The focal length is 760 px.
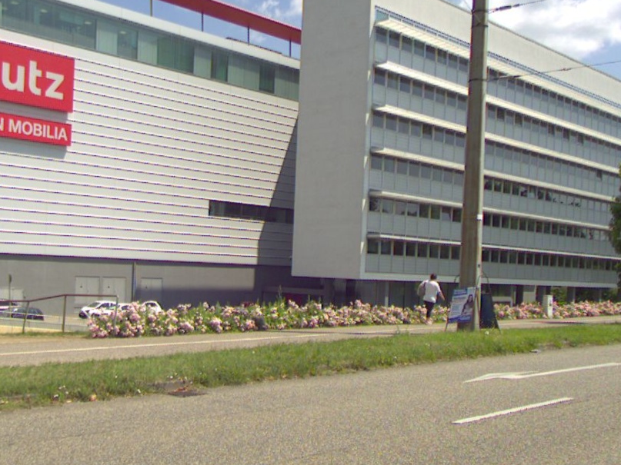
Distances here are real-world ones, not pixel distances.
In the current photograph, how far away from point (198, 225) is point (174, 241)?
3.27 m

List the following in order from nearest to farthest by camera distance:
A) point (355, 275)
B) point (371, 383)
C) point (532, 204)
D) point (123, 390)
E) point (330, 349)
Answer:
1. point (123, 390)
2. point (371, 383)
3. point (330, 349)
4. point (355, 275)
5. point (532, 204)

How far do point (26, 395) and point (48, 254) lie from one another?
2180 inches

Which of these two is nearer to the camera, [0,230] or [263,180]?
[0,230]

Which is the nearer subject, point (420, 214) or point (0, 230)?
point (0, 230)

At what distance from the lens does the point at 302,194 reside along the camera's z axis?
68.5 metres

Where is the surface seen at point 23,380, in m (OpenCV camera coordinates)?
(-3.38, 1.68, 8.57)

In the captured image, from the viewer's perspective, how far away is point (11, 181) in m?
57.8

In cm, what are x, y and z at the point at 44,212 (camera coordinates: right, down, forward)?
(-2168, -165, 5999)

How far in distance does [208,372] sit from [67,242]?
54698 mm

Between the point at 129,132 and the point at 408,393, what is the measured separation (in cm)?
5997

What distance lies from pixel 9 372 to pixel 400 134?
60.5 m

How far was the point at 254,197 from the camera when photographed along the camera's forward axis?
78.2 metres

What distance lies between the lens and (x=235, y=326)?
58.6ft

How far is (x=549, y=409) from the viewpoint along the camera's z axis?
361 inches

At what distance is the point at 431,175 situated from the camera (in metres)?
71.0

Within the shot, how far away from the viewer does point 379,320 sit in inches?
890

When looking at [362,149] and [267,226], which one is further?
[267,226]

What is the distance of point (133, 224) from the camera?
6681cm

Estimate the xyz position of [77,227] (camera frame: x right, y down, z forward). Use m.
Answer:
(-19.59, -0.43, 62.35)

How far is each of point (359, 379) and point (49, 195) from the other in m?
54.1

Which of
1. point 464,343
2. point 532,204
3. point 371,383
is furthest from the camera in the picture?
point 532,204

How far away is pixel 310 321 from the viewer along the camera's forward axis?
789 inches
